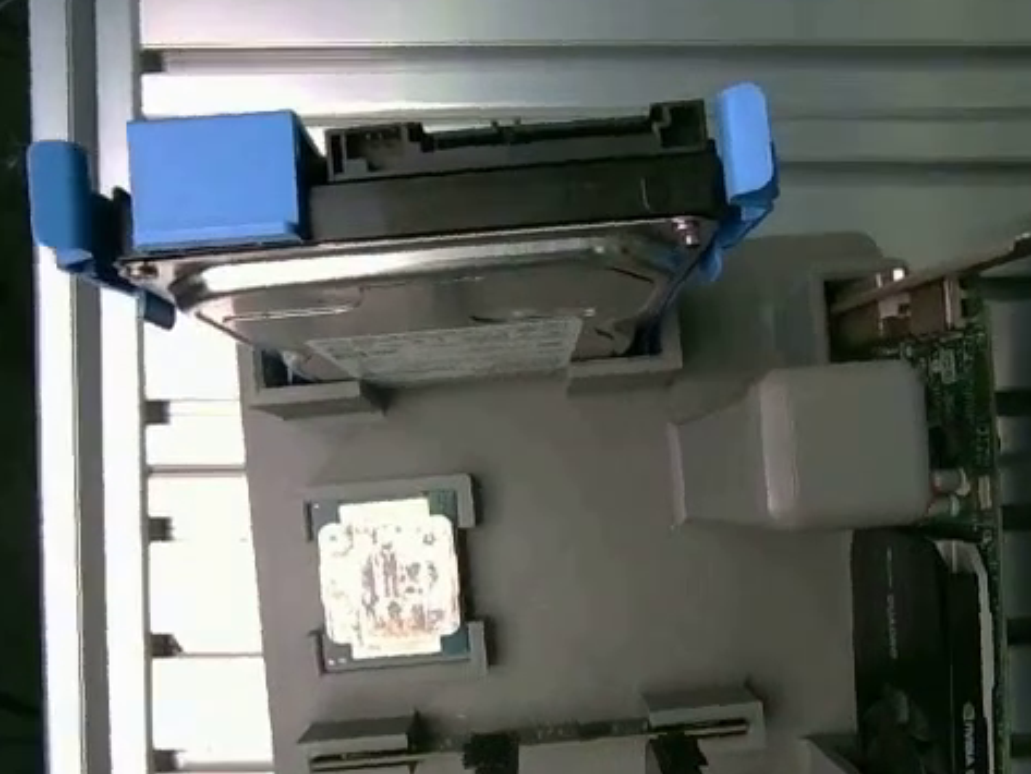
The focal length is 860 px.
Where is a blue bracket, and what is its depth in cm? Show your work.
Position in the image: (77, 223)
Opposite edges: (64, 269), (125, 213)
Apparent span = √((125 - 64)² + (269 - 213)²) = 83 px
True span ≈ 1.3 cm
Distance from the camera = focal length · true span / apparent span = 860 · 1.3 / 83 = 13.5 cm
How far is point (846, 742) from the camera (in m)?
0.280
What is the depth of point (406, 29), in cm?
28.9
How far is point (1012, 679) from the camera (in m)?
0.297
